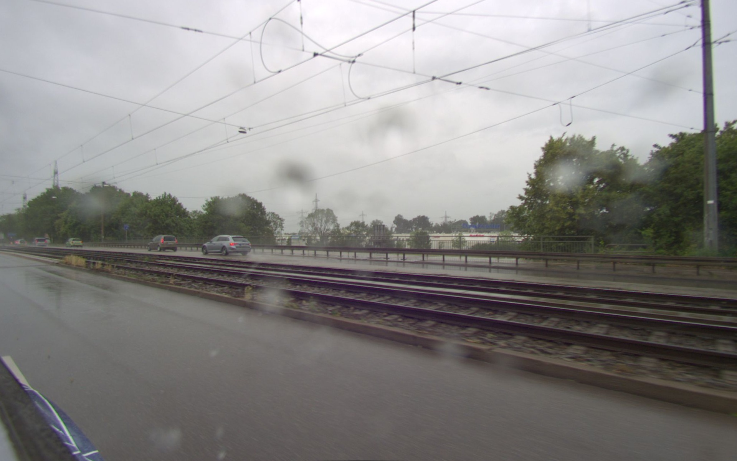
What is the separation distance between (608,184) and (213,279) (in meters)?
21.8

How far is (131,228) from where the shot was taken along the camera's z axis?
6713 cm

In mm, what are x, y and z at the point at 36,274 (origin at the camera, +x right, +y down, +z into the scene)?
(-13953, 1893, 16365)

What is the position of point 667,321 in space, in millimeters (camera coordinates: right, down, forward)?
(4537, 1332, 5704)

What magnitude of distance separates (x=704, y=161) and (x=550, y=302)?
19.5 metres

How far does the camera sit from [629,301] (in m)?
7.98

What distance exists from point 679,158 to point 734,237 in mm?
4312

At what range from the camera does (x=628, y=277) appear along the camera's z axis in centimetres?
1510

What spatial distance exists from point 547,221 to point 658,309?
18009 millimetres

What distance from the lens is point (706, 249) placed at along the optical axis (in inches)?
696

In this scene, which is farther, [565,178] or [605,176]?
[565,178]

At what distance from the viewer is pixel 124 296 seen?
10191mm

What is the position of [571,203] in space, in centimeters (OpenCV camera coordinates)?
(1226, -150, 2246)

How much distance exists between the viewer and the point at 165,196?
7410cm

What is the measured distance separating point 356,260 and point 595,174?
56.1ft

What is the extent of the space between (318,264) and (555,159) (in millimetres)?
15743

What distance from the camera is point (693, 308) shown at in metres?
7.29

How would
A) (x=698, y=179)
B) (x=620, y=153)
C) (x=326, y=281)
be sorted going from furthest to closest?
1. (x=620, y=153)
2. (x=698, y=179)
3. (x=326, y=281)

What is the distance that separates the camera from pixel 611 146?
22.1 m

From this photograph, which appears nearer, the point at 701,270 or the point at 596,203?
the point at 701,270

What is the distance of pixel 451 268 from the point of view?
64.4 ft

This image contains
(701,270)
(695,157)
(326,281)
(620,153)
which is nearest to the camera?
(326,281)

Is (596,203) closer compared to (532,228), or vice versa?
(596,203)
